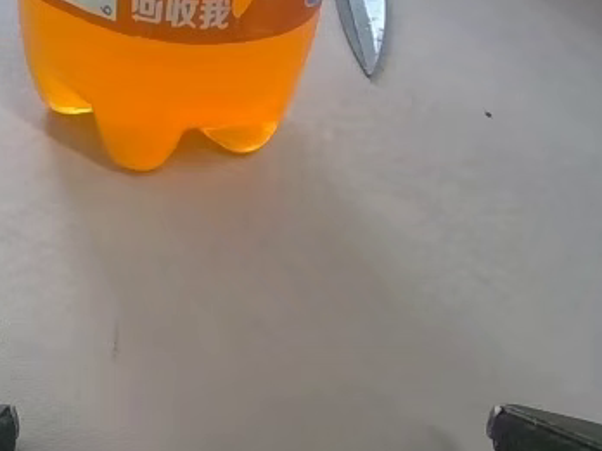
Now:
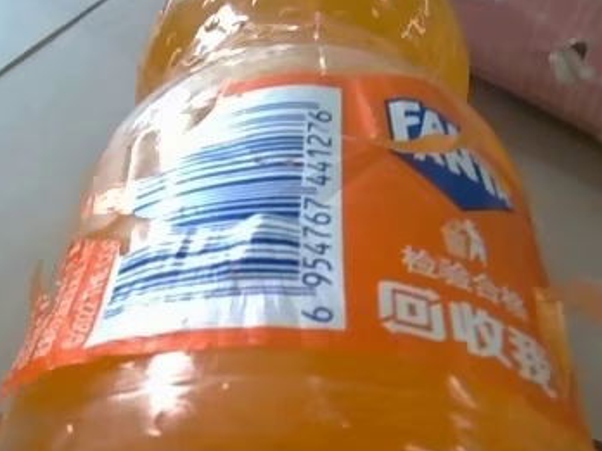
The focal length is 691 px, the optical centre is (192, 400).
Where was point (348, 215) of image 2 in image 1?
out of view
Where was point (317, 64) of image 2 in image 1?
out of view
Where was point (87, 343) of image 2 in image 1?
out of view
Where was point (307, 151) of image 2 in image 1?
out of view
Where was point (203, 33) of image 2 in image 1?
out of view
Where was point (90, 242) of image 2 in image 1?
out of view
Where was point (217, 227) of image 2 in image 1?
out of view
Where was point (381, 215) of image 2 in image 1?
out of view
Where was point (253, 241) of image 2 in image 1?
out of view
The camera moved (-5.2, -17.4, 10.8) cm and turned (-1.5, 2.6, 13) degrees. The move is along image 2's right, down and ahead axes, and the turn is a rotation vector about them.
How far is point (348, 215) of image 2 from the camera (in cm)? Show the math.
In image 1: out of view, so can't triangulate
Depth: about 6.2 cm
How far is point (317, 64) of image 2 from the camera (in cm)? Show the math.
In image 1: out of view, so can't triangulate
Depth: about 7.7 cm
